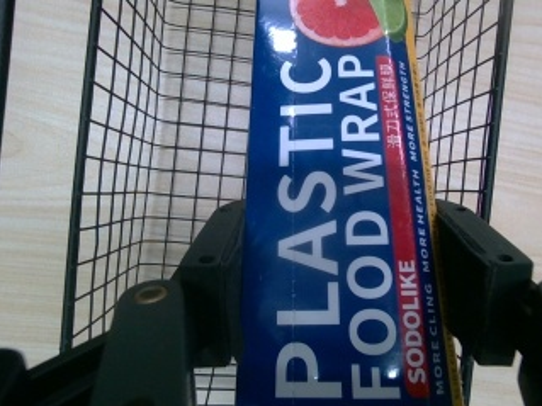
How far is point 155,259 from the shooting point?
21.0cm

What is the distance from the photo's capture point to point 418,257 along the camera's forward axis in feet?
0.252

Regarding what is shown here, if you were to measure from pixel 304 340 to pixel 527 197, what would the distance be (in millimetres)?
208

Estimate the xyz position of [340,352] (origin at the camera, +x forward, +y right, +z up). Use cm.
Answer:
(7.2, 1.4, -3.0)

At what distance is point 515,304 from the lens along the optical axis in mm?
67

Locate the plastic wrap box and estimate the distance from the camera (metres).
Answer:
[338, 211], 0.080 metres

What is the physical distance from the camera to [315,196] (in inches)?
3.18

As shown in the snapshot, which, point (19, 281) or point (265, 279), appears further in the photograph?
point (19, 281)

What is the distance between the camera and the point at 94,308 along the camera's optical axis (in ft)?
0.691

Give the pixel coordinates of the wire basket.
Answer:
(157,170)

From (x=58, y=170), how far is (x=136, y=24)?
89 mm

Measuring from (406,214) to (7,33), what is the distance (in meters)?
0.099

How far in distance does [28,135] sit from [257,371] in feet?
0.649

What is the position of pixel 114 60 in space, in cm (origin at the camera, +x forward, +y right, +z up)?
(15.0, -6.1, 5.6)

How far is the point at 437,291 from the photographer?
0.075m

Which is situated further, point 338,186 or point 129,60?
point 129,60

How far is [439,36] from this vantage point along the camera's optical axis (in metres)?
0.208

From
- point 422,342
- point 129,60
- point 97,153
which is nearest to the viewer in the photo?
point 422,342

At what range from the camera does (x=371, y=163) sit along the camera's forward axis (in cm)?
8.2
